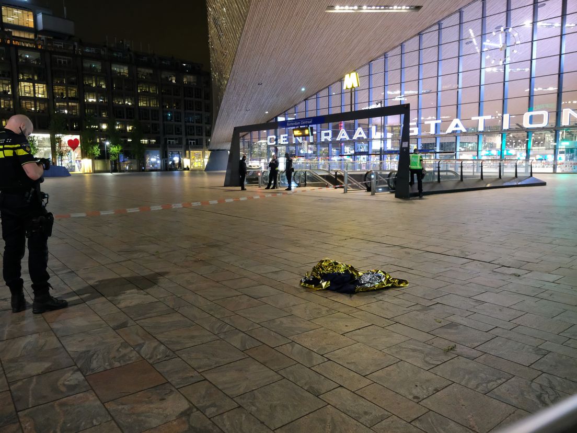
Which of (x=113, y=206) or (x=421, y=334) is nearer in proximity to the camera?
(x=421, y=334)

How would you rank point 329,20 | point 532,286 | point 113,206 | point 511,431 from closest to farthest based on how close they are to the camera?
point 511,431 → point 532,286 → point 113,206 → point 329,20

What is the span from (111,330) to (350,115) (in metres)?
15.9

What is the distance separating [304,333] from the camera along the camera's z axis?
371 cm

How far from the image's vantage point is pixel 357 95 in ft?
130

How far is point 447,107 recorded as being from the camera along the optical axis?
109 feet

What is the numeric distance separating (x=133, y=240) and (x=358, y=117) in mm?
12255

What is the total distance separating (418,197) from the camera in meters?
16.2

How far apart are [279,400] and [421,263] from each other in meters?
4.02

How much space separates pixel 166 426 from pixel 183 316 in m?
1.75

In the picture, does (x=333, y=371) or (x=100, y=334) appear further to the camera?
(x=100, y=334)

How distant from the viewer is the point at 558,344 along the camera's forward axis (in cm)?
340

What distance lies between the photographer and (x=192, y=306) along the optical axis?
4406mm

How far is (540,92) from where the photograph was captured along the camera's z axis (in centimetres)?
2884

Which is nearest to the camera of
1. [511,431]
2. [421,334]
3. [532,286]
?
[511,431]

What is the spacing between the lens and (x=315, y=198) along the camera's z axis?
16266 mm

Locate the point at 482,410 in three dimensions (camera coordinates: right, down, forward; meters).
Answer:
(1.16, 1.16, 2.53)

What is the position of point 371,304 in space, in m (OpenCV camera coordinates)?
(0.88, 0.93, 4.47)

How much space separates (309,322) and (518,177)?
20.9 m

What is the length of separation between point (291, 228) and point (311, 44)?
2569cm

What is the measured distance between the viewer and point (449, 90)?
33.0 meters

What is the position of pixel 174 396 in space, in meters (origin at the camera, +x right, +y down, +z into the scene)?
(-0.74, 1.16, 2.73)

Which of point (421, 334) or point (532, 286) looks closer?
point (421, 334)
